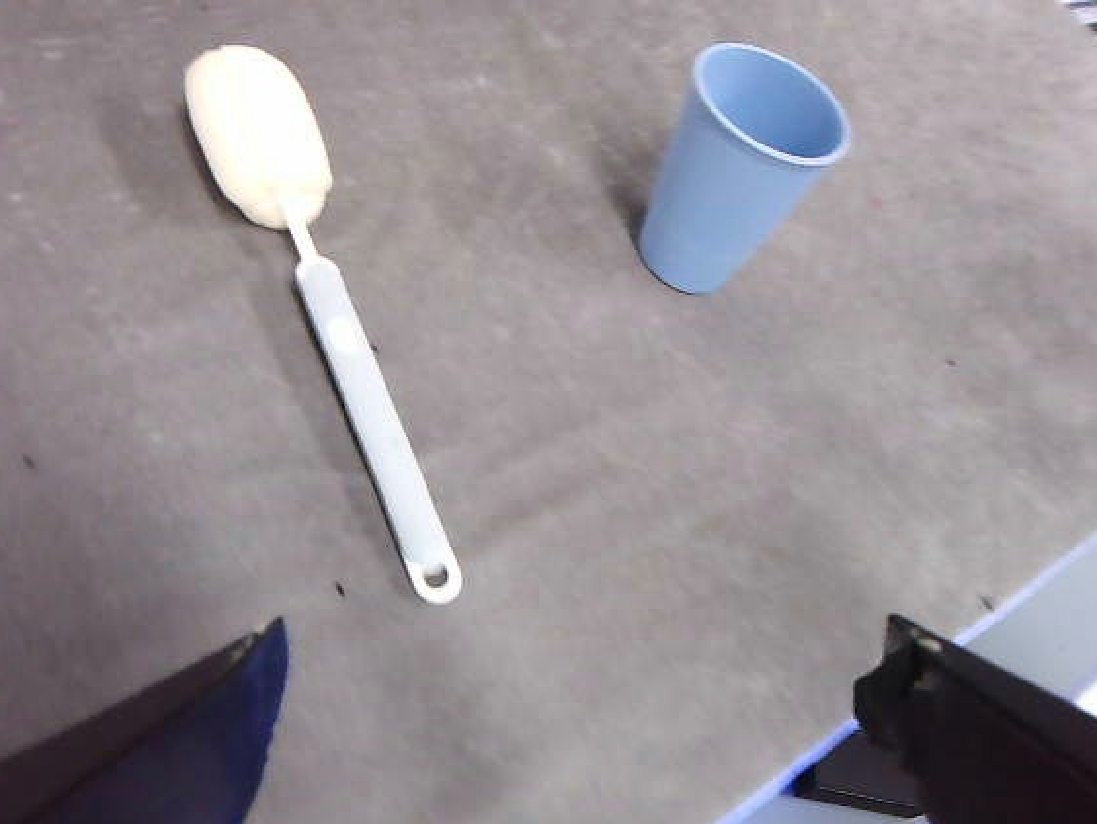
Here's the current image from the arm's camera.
The blue cup has a width of 7.2cm.
